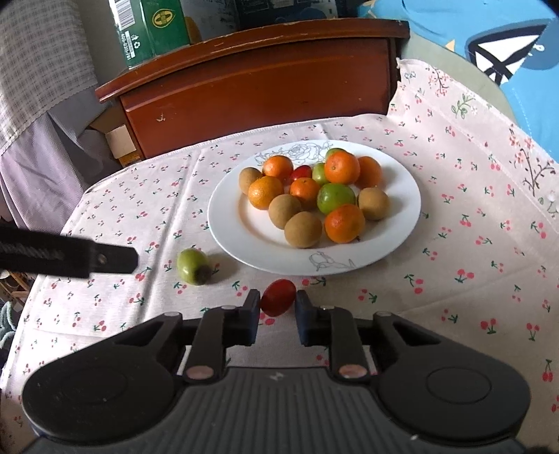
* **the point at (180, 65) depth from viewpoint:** 12 in
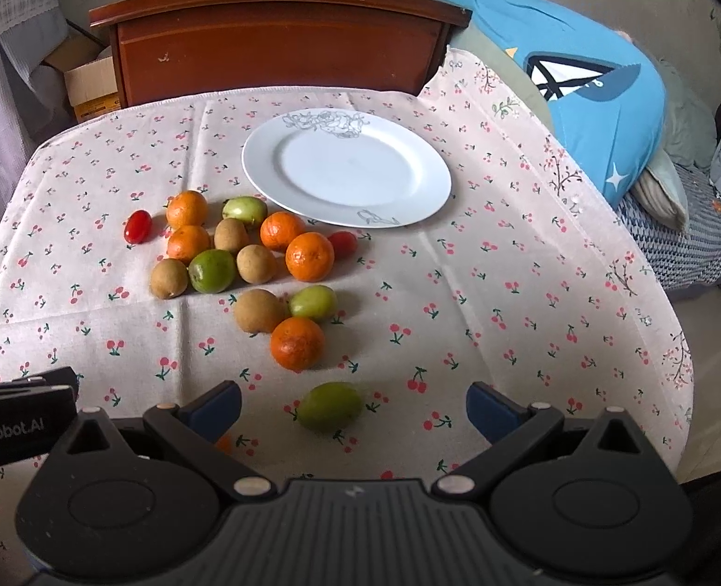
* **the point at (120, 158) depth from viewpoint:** 12 in
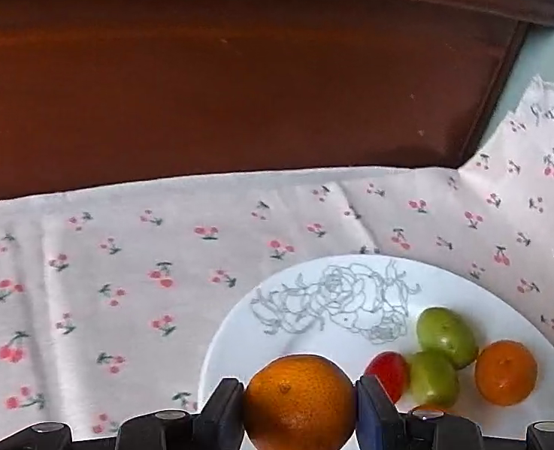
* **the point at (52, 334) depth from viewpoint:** 10 in
